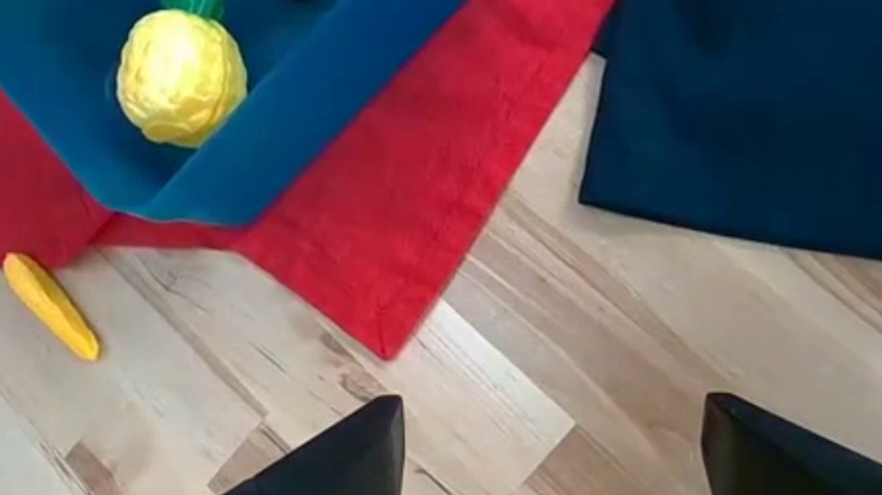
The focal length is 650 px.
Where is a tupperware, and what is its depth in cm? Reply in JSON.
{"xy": [229, 149], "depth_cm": 23.3}
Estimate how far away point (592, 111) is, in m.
0.267
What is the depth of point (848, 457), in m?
0.080
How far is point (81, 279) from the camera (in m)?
0.307
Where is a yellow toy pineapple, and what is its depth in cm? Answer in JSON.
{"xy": [181, 73], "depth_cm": 25.1}
